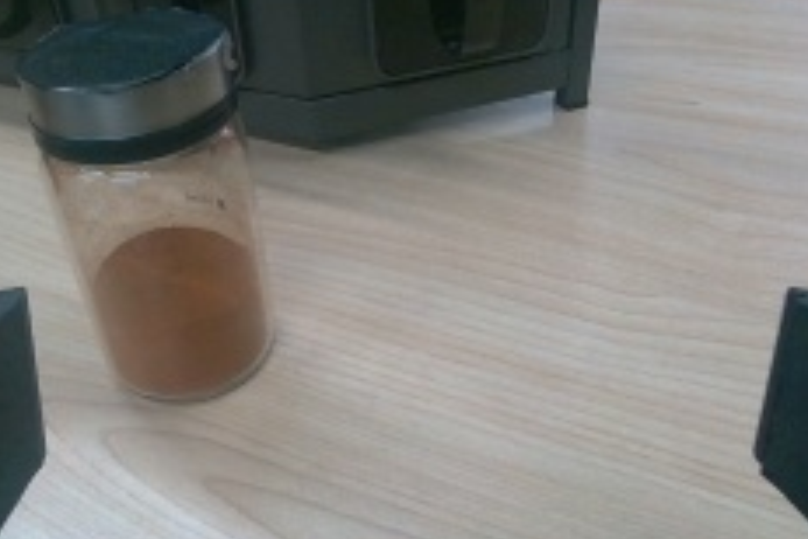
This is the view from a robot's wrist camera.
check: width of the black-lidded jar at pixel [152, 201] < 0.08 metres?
Yep.
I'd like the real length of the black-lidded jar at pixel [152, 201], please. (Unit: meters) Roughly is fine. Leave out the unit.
0.11
